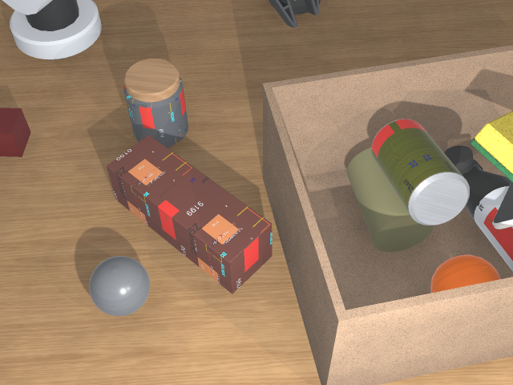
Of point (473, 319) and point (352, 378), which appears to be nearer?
point (473, 319)

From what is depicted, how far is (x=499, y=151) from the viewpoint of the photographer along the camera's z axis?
2.147ft

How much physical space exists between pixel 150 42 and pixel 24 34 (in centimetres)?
19.1

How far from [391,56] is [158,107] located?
1.292ft

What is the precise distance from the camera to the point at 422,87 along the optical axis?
0.78m

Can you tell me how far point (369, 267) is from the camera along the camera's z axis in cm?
78.0

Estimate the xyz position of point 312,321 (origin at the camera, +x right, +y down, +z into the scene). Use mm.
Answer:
(58, 134, 682)

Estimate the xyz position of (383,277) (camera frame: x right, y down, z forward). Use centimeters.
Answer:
(14.9, 10.0, 77.1)

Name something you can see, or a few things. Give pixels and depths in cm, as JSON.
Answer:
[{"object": "cap", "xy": [461, 158], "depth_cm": 81.0}, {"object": "box", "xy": [191, 212], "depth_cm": 75.0}]

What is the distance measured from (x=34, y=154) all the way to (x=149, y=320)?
0.31 meters

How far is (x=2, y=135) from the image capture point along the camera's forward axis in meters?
0.87

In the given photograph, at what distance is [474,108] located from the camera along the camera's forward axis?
2.734 feet

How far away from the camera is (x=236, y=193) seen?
855 mm

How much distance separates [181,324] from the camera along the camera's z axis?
0.74m

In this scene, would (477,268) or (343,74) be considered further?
(343,74)

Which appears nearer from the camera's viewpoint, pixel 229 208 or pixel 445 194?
pixel 445 194

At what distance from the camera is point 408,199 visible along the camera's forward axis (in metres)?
0.67

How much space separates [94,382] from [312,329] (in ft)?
0.78
